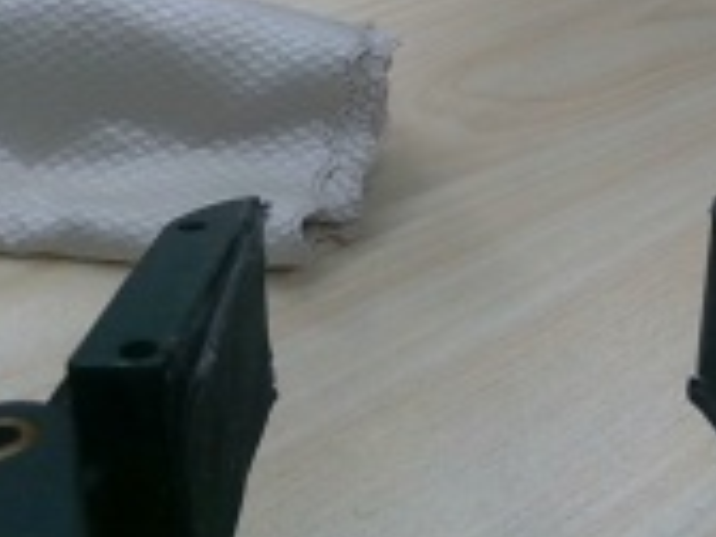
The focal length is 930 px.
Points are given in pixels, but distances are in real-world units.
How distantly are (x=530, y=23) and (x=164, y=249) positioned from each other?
0.200 m

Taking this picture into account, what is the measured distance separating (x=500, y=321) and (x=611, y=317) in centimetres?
2.3

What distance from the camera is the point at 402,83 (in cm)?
24.3

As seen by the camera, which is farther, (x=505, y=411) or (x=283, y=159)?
(x=283, y=159)

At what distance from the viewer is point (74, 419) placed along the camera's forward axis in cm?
7.3

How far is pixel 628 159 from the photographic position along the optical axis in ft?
0.725

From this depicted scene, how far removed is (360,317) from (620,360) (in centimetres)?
5.1

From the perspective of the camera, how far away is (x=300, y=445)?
0.163m

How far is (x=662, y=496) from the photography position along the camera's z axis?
15.6cm

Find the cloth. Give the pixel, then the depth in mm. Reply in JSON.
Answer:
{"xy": [23, 104], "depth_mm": 199}

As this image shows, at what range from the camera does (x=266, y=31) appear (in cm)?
19.1

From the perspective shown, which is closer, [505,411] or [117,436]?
[117,436]

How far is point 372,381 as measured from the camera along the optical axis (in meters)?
0.173

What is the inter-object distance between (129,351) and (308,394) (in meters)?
0.098

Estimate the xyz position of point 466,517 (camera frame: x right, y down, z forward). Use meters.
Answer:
(0.018, 0.041, 0.154)

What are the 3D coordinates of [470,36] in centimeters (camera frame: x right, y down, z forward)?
(3.3, -6.7, 26.0)

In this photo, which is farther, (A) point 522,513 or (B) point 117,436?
(A) point 522,513

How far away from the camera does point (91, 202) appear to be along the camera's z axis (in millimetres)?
194
